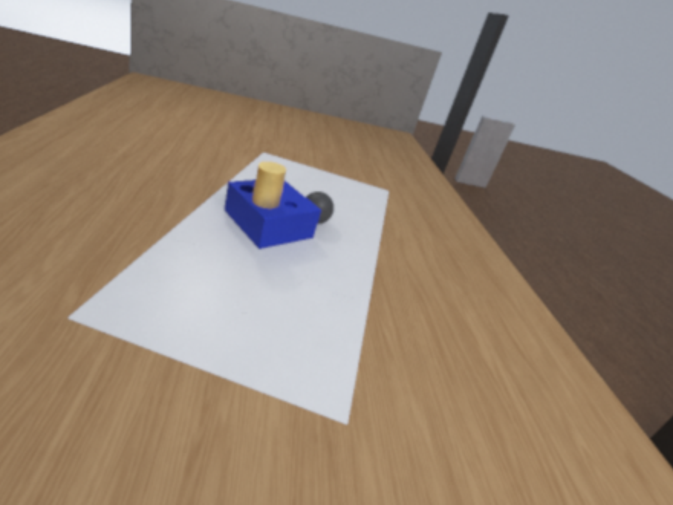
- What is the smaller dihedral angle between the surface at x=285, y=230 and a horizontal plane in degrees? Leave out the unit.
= 90
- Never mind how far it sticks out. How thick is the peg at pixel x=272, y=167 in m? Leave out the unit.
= 0.049
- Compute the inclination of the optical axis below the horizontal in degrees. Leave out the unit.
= 32
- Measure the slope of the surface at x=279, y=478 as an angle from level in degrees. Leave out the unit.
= 0
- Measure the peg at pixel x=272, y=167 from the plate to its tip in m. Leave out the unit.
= 0.067
